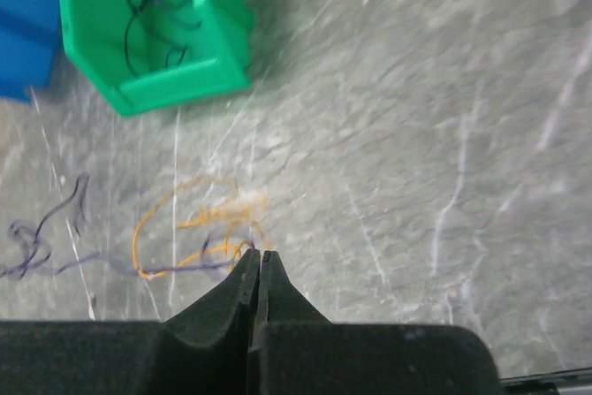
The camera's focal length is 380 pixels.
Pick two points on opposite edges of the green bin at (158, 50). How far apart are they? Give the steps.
Actual size ≈ 13.1 cm
Opposite edges: (70, 57), (249, 57)
Apparent size = 249 − 70 = 179 px
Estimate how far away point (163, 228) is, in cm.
34.8
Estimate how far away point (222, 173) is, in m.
0.32
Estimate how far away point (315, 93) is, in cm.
29.0
